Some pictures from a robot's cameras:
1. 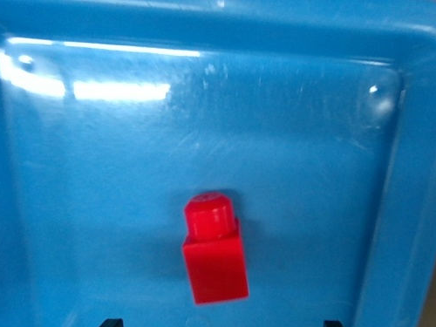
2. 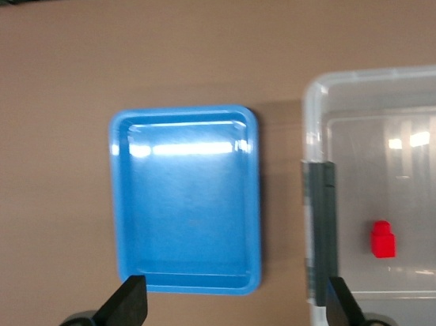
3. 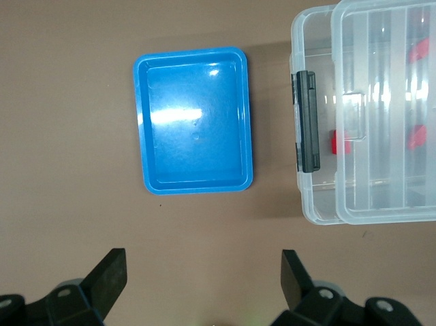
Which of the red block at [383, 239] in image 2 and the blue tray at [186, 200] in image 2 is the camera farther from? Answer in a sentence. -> The blue tray is the more distant one.
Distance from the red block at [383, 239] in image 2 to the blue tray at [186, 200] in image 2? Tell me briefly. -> Roughly 0.348 m in a straight line.
